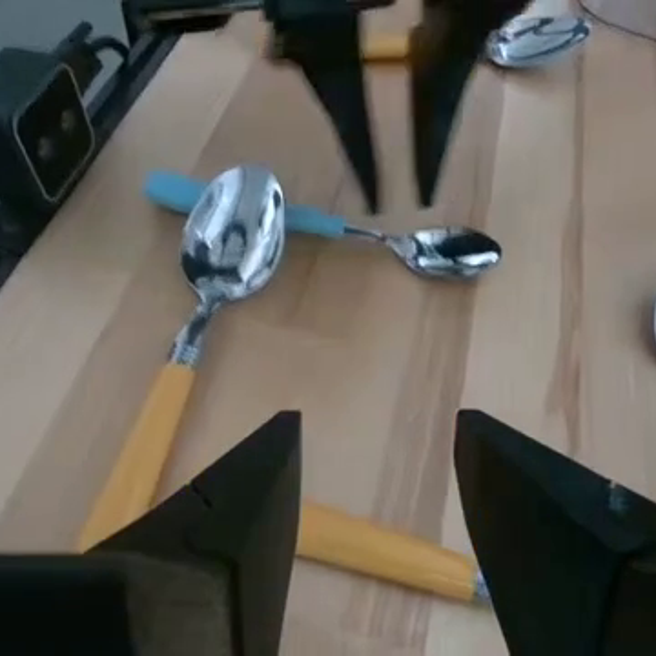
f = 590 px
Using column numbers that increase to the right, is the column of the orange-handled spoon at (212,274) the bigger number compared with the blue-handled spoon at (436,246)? no
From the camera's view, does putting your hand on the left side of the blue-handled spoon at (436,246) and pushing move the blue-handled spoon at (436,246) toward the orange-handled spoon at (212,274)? no
